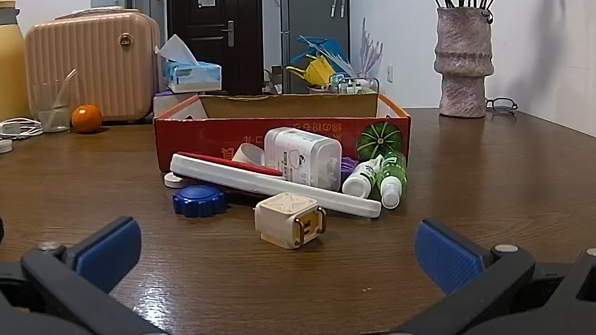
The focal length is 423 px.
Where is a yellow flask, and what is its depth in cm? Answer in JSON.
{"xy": [1, 65], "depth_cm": 81.9}
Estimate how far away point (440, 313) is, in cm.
6.5
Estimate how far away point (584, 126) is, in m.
0.683
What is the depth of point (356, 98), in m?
0.725
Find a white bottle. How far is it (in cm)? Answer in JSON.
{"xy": [301, 157], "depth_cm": 43.2}
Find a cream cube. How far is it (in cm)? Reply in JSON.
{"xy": [290, 218], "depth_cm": 32.6}
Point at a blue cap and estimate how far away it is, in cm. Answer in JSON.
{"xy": [199, 200], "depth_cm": 40.0}
